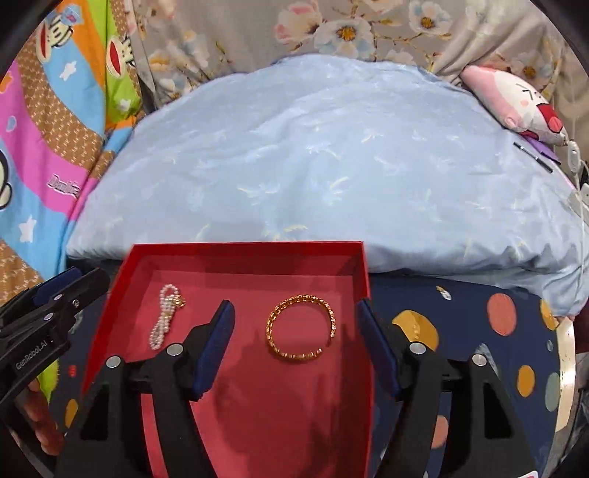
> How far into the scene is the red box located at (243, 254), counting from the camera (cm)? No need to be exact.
20
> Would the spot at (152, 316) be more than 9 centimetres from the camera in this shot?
yes
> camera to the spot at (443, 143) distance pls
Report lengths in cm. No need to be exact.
29
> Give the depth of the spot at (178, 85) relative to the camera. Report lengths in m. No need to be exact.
0.70
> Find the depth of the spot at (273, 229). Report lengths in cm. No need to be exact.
21
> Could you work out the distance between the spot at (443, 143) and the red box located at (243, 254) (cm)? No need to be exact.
36
